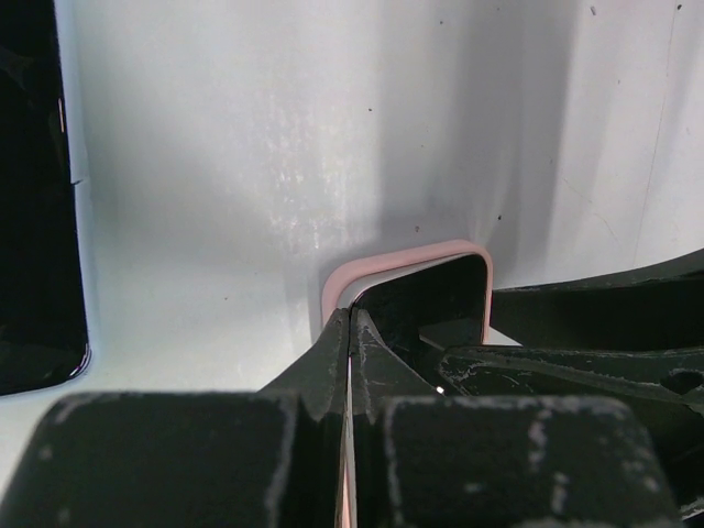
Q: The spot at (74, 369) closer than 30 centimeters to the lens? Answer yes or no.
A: Yes.
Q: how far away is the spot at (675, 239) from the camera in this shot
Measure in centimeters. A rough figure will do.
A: 27 centimeters.
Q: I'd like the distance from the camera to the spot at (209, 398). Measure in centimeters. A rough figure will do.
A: 3 centimeters.
